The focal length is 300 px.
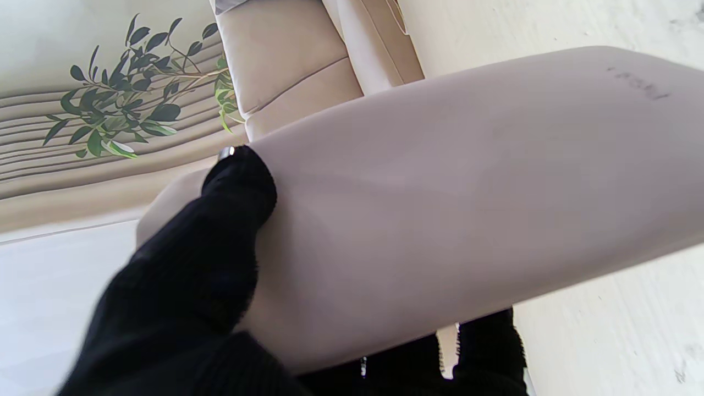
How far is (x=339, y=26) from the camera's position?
0.539 m

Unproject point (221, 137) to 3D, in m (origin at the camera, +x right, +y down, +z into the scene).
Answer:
(-0.208, -0.120, 0.541)

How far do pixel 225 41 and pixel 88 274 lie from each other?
0.447m

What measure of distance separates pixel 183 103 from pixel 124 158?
140 millimetres

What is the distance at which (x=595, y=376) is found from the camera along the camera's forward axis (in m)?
0.276

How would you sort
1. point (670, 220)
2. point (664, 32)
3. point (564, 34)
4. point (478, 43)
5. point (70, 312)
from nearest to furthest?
point (670, 220) < point (664, 32) < point (564, 34) < point (478, 43) < point (70, 312)

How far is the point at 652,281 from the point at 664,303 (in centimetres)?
1.4

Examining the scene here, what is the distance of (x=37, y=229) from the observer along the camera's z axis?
1.513 feet

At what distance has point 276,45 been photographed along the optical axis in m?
0.525

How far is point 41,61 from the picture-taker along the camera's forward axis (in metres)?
0.537

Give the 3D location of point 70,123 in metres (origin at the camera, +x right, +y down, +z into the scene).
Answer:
(-0.467, -0.141, 0.520)

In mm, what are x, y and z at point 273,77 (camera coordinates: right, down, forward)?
(-110, -216, 513)

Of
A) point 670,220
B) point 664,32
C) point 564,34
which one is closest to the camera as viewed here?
point 670,220

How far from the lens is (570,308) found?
0.956ft

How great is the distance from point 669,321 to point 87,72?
2.711ft

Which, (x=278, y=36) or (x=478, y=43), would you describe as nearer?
(x=478, y=43)

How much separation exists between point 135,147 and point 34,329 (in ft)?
1.025

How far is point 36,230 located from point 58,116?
8.06 inches

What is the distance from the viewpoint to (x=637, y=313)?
0.214 m

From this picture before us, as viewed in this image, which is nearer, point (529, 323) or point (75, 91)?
point (529, 323)

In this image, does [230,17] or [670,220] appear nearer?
[670,220]

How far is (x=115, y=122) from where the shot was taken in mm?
532

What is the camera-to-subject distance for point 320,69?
0.512 m
